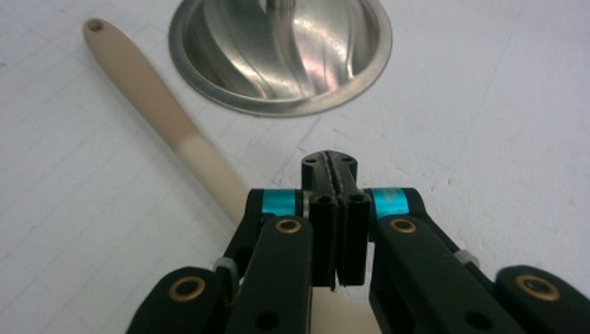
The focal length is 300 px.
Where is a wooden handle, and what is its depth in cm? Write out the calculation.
Position in the image: (131, 73)
Opposite edges: (155, 128), (180, 107)
Apparent size = √((180 − 155)² + (128 − 107)²) = 33 px
True size ≈ 1.8 cm
Depth = focal length × true size ÷ apparent size = 300 × 1.8 ÷ 33 = 16.4 cm
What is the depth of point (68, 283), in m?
0.131
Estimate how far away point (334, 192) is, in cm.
8.1
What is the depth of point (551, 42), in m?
0.207
